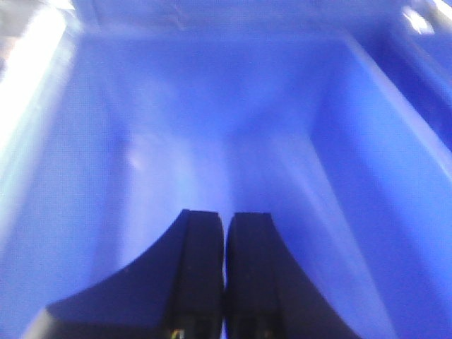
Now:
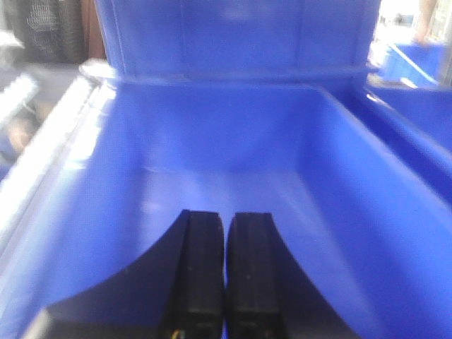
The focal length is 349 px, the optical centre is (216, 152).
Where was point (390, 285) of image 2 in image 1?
[427, 320]
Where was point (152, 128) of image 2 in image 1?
[130, 91]
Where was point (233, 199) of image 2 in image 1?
[232, 178]
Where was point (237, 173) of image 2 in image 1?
[237, 140]
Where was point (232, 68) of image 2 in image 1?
[232, 9]
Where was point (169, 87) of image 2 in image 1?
[147, 38]
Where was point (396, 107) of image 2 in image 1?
[439, 57]
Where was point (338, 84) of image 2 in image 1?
[370, 28]
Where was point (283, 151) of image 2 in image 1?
[294, 114]
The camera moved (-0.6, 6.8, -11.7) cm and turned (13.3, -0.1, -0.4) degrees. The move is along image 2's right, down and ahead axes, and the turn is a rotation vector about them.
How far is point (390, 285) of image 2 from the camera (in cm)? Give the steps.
In image 1: (427, 320)
Lens distortion: small
With the camera's turn undone = (427, 320) rotated by (-13.3, 0.1, 0.4) degrees = (460, 437)
Disparity in y = 437 - 285 = 152 px
Pixels from centre = 437 - 152 = 285 px
Depth = (focal length * move down - pixels from centre * move ahead) / disparity = (349 * 6.8 - 285 * (-11.7)) / 152 = (2373.2 - (-3334.5)) / 152 = 5707.7 / 152 = 37.6 cm
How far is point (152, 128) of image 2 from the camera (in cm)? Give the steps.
In image 1: (130, 91)
Lens distortion: small
With the camera's turn undone = (130, 91) rotated by (-13.3, 0.1, 0.4) degrees = (132, 172)
Disparity in y = 172 - 128 = 44 px
Pixels from centre = 172 - 152 = 20 px
Depth = (focal length * move down - pixels from centre * move ahead) / disparity = (349 * 6.8 - 20 * (-11.7)) / 44 = (2373.2 - (-234)) / 44 = 2607.2 / 44 = 59.3 cm
